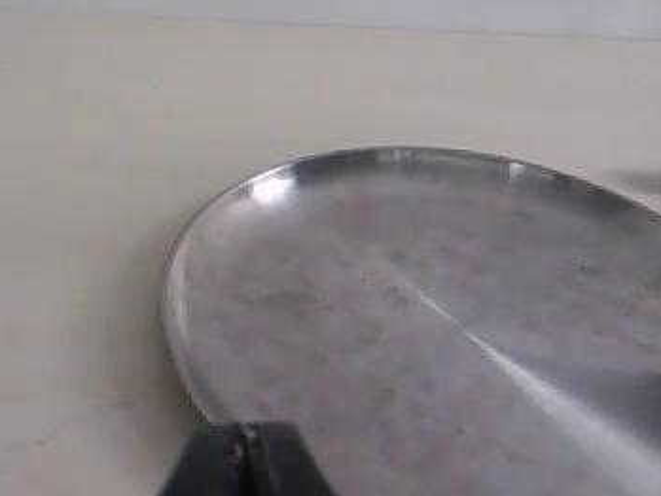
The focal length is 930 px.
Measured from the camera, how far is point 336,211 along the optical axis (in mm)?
472

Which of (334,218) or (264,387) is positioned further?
(334,218)

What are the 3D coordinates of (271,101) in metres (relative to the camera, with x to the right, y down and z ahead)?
(-0.037, -0.092, 0.583)

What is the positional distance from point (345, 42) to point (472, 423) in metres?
0.370

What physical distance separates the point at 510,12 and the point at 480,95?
0.113 metres

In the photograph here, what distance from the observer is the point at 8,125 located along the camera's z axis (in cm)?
52.4

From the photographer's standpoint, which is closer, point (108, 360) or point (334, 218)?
point (108, 360)

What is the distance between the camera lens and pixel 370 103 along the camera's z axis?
59.3 cm

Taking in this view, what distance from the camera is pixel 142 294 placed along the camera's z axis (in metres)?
0.414

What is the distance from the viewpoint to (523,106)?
60.8 centimetres

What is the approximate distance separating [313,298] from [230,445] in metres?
0.312

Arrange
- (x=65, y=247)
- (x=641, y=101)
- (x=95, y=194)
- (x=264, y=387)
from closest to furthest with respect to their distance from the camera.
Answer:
(x=264, y=387) < (x=65, y=247) < (x=95, y=194) < (x=641, y=101)

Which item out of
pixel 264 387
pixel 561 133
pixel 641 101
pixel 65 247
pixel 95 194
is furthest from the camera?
pixel 641 101

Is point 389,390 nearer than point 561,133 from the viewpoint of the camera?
Yes

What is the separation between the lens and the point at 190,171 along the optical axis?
1.653ft

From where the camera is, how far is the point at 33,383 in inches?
14.19

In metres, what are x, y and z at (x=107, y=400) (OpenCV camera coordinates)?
(-0.087, 0.060, 0.358)

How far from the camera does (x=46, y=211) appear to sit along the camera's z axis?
458 millimetres

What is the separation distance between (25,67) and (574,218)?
35.0 centimetres

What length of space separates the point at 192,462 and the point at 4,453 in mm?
257

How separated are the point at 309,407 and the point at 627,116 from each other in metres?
0.343

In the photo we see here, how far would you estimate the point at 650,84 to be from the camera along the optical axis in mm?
652

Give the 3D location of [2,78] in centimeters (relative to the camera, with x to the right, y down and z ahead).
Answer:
(-20.7, -10.7, 57.2)
